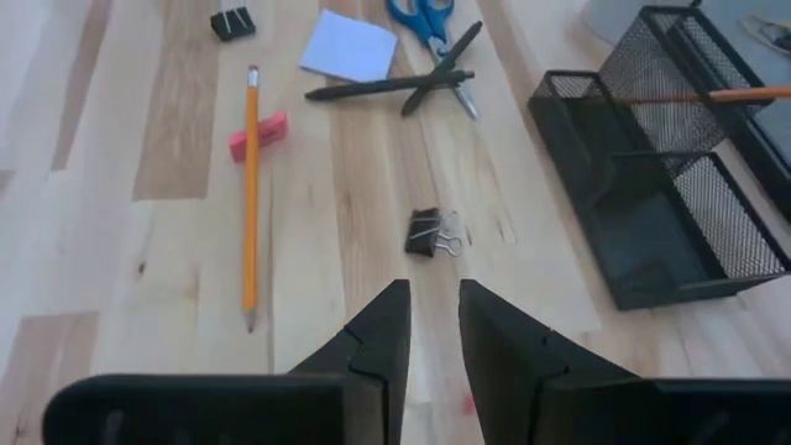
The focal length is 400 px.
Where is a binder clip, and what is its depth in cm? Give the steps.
Position in the image: (429, 235)
Edges: (434, 208), (434, 251)
Size in the image = 251 - 208 = 43 px
True size ≈ 3.1 cm
Distance = focal length · true size / size in the image = 400 · 3.1 / 43 = 28.8 cm
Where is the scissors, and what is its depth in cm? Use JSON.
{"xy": [424, 22], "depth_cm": 39.7}
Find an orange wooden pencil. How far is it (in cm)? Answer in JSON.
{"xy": [251, 168], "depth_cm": 26.5}
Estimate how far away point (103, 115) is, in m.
0.289
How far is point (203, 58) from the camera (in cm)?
33.3
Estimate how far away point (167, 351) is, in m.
0.222
